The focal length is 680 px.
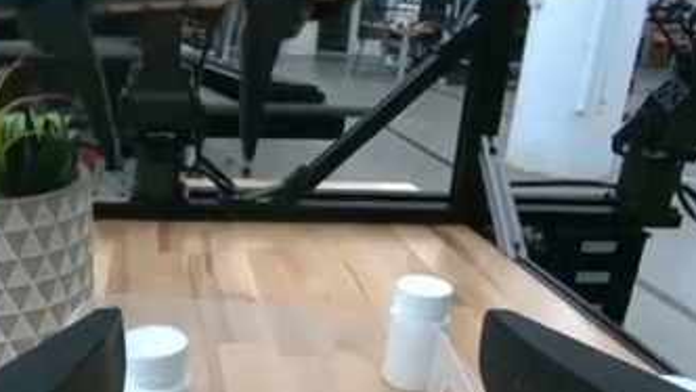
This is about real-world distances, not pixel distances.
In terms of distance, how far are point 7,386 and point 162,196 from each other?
0.727 m

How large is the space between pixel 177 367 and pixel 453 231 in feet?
1.786

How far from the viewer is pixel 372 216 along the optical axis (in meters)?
0.858

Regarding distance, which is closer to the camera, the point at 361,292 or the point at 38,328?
the point at 38,328

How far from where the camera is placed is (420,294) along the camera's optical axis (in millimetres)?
455

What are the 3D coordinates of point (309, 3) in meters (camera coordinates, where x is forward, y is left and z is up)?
(0.313, 0.019, 0.088)

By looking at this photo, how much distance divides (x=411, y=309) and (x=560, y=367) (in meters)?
0.371

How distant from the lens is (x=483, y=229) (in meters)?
0.864

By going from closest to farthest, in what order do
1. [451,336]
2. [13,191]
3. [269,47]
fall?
[269,47] < [13,191] < [451,336]

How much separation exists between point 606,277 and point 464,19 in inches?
19.86

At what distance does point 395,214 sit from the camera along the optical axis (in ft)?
2.853

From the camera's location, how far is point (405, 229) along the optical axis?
0.823 m

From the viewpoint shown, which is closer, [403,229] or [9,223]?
[9,223]

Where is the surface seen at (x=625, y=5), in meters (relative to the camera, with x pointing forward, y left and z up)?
(3.660, -1.366, 0.950)

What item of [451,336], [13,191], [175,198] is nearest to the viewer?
[13,191]

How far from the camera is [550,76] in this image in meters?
3.763

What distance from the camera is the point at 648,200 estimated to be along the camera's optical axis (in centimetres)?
104.7

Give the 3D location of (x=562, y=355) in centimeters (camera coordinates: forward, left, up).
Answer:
(9.1, -2.7, -2.1)

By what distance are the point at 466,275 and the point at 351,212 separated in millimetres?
195

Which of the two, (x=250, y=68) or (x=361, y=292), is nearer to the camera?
(x=250, y=68)

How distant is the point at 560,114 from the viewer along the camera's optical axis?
378.0 centimetres

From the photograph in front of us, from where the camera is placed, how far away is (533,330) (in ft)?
0.329

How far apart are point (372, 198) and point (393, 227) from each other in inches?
4.07
